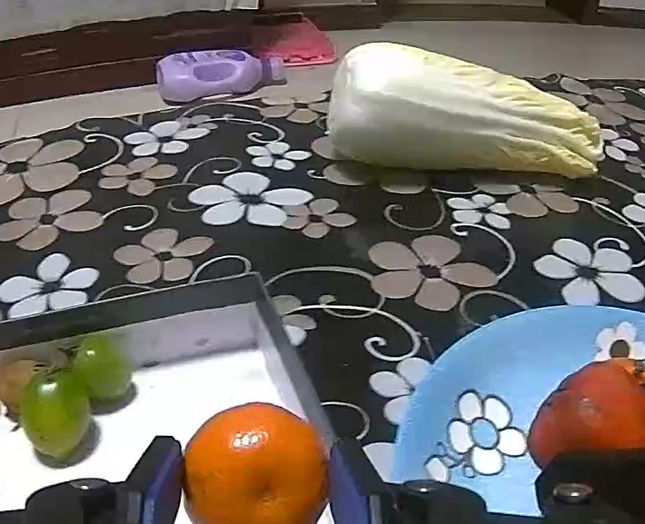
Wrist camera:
### Tell me if pixel (x=316, y=34) is beyond 160 centimeters from the camera.
Yes

### distance pixel (x=629, y=173) and pixel (x=105, y=26)
Use cm. Digits only.
146

### Tell me how far into the scene pixel (x=392, y=488) sits, measured from the camera. Use cm. Digits only.
12

### closer to camera: pixel (x=95, y=244) or pixel (x=629, y=173)?
pixel (x=95, y=244)

### Tell me the distance between the camera and pixel (x=61, y=16). Use cm. Digits only.
155

### quick q: pixel (x=105, y=26) under 110 centimeters from the cam?
No

### At what distance from the camera does pixel (x=341, y=123) appear? Use cm. Digits only.
44

